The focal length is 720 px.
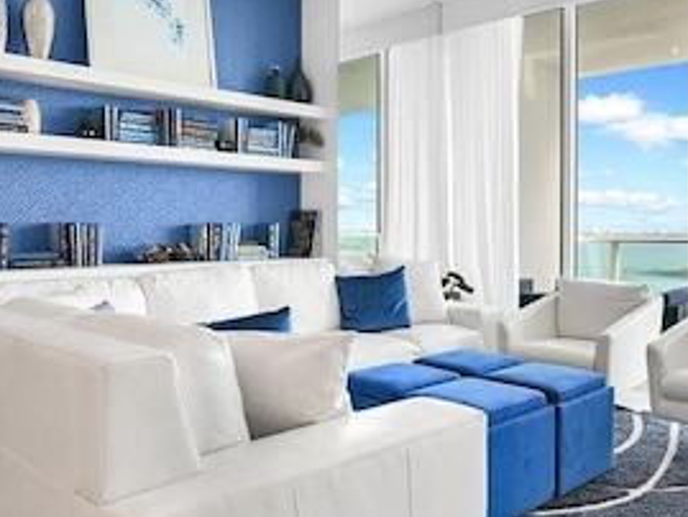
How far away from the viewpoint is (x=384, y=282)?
14.7 ft

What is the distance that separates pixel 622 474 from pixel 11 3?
3.85 meters

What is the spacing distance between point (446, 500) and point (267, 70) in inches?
153

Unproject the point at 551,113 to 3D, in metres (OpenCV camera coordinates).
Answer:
(1.56, -1.08, 5.20)

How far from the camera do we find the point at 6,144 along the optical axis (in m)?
3.80

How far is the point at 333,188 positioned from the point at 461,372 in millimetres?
2144

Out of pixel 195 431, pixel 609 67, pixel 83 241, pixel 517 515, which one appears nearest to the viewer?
pixel 195 431

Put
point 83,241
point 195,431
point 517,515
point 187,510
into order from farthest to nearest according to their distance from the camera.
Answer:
point 83,241 → point 517,515 → point 195,431 → point 187,510

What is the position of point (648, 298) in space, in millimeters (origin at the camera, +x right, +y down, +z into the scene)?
(1782, 230, 4009)

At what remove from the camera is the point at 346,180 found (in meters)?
6.08

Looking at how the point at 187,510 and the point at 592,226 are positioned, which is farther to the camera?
the point at 592,226

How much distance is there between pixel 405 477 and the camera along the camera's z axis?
5.71 feet

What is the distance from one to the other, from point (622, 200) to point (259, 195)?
259 cm

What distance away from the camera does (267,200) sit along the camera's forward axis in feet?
17.0

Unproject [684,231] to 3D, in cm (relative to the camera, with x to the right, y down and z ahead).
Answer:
(220, -17, 440)

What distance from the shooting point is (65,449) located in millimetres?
1518

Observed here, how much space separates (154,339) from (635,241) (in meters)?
4.11

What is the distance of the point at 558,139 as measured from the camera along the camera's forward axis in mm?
5137

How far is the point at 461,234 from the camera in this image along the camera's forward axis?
217 inches

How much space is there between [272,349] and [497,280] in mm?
3654

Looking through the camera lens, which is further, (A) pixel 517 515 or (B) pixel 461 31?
(B) pixel 461 31

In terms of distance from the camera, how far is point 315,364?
1.88 meters

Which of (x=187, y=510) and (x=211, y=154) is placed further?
(x=211, y=154)
